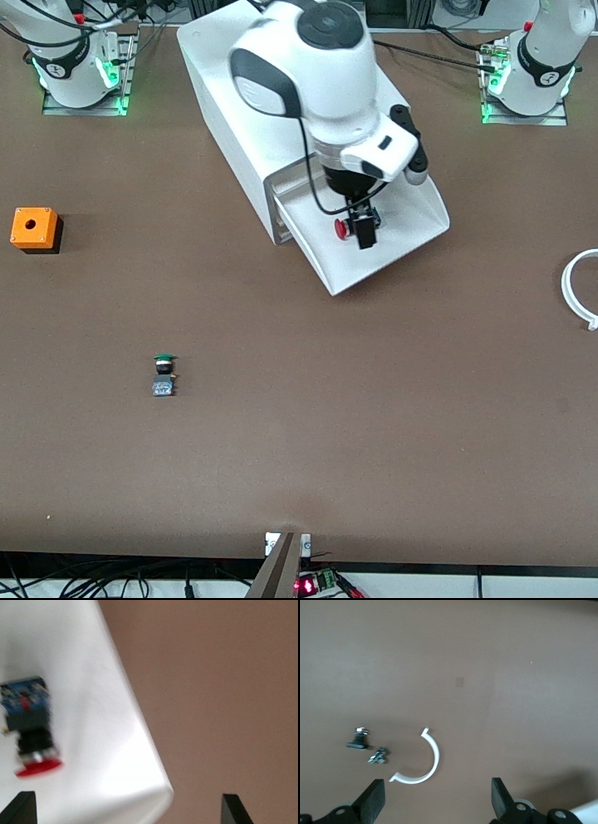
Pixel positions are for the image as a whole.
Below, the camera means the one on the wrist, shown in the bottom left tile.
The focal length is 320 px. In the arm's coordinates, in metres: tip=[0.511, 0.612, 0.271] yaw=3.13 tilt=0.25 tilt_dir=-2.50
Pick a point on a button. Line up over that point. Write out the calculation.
Button: pixel (29, 726)
Where the gripper would land: (111, 754)
Offset right in the image ≈ -0.072 m
Offset up in the image ≈ 0.030 m
Image right, in the arm's axes = (cos(yaw), sin(yaw)) = (cos(3.13), sin(3.13)) = (-1.000, 0.012)
Image up, in the arm's axes = (-sin(yaw), cos(yaw)) = (-0.012, -1.000)
Move = offset right × image right + offset up × image up = -0.072 × (-1.000, 0.012) + 0.030 × (-0.012, -1.000) = (0.072, -0.031) m
Target = tip + move = (0.511, 0.612) + (0.072, -0.031) = (0.583, 0.581) m
Length of the move = √(0.072² + (-0.031)²) = 0.078 m
Already lined up (within 0.02 m)? 0.078 ≥ 0.02, so no
